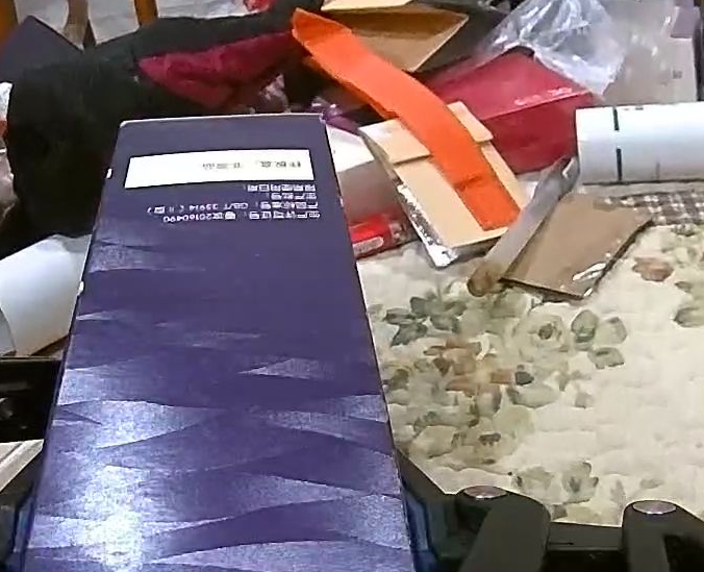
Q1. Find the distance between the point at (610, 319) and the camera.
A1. 27.1 cm.

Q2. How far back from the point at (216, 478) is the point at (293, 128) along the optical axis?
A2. 8.5 cm.

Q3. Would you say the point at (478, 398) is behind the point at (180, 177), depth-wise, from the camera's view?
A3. Yes.

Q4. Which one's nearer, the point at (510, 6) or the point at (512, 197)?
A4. The point at (512, 197).

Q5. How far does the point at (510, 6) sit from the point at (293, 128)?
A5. 31.2 cm.

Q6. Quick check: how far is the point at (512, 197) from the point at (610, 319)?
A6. 8.6 cm.

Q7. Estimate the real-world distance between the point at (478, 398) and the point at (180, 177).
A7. 12.7 cm.

